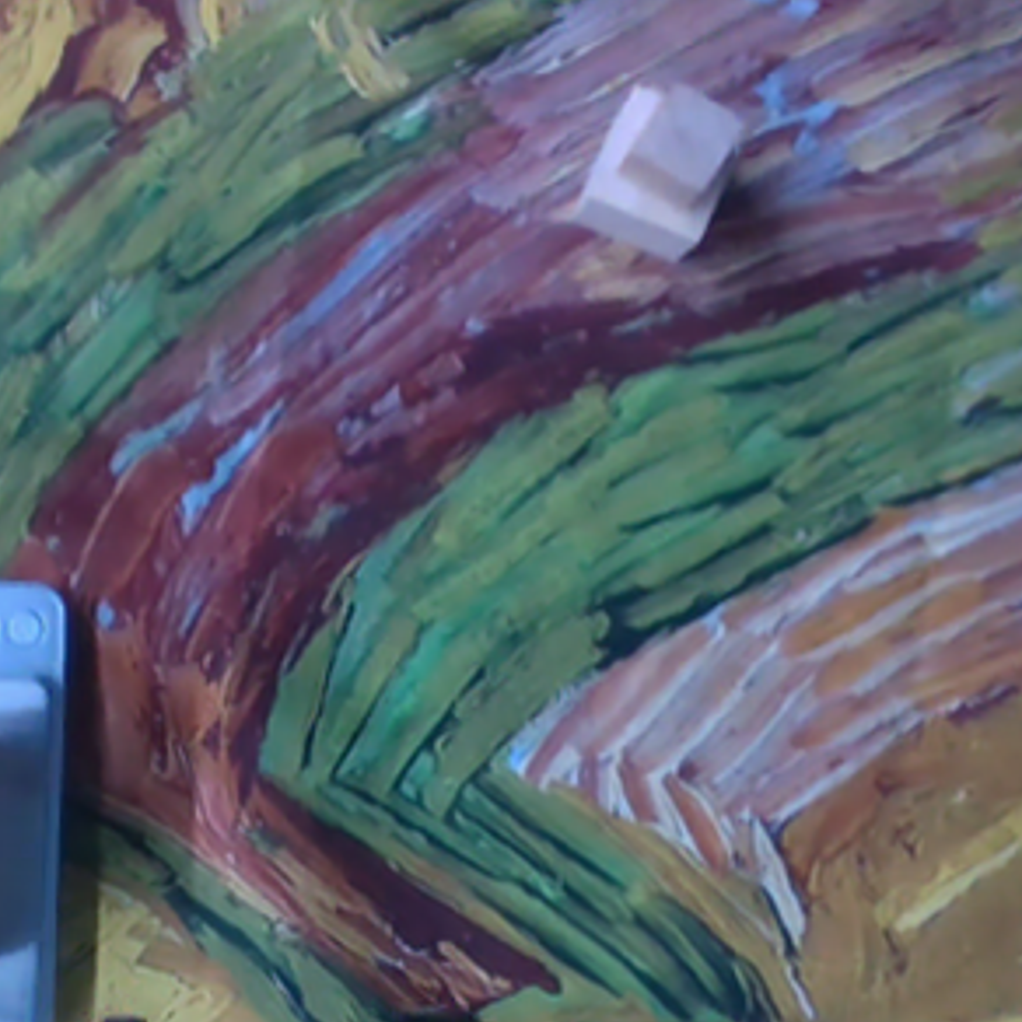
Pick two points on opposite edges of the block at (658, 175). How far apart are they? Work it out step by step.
Physical size ~ 4.1 cm
Edge pixels: (631, 242), (693, 93)
Size in pixels = sqrt((693 - 631)**2 + (242 - 93)**2) = 161 px
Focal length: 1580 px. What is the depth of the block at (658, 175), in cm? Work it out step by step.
Distance from the camera = focal length * physical size / size in pixels = 1580 * 4.1 / 161 = 40.2 cm
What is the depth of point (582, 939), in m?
0.415
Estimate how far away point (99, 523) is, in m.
0.416
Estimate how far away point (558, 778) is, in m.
0.415
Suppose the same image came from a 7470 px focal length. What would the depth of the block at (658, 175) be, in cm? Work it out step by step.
Distance from the camera = focal length * physical size / size in pixels = 7470 * 4.1 / 161 = 190.2 cm
